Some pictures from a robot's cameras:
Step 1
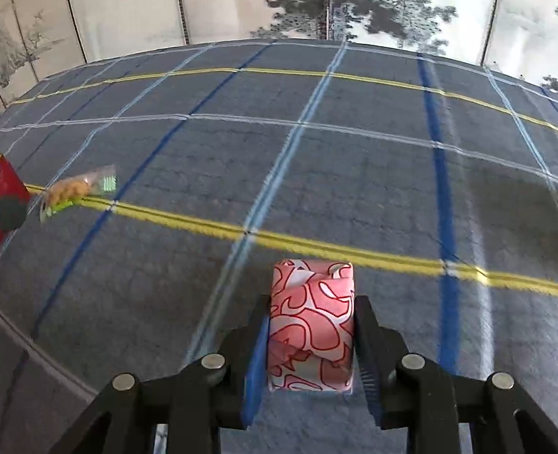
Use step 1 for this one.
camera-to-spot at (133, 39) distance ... 86.9 cm
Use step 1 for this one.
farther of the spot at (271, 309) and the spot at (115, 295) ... The spot at (115, 295)
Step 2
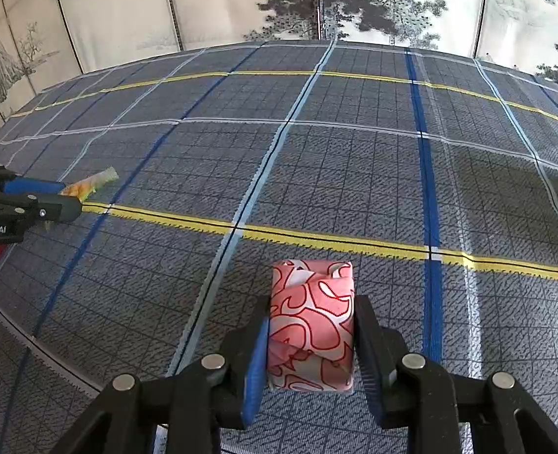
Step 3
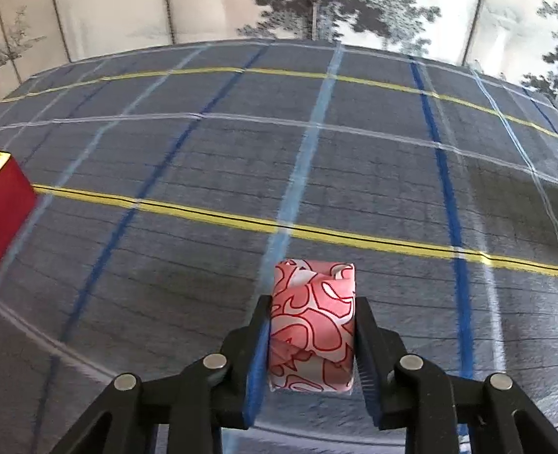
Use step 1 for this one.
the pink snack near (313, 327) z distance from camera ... 9.8 cm
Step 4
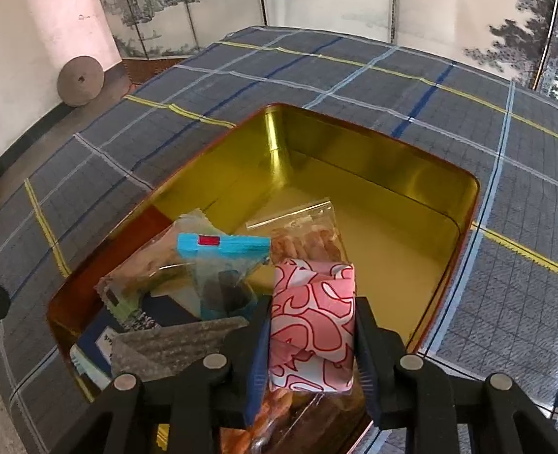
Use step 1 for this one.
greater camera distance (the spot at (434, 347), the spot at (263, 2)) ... The spot at (263, 2)
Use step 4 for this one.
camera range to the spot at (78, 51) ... 200.8 cm
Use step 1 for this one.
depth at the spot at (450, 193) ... 16.5 cm
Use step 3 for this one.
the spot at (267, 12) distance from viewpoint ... 72.4 cm
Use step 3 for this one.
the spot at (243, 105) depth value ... 26.4 cm
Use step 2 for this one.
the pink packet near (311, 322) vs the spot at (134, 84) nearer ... The pink packet near (311, 322)
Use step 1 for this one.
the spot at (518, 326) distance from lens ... 10.6 cm
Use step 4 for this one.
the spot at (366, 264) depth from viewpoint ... 18.7 cm
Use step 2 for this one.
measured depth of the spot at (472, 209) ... 15.1 cm
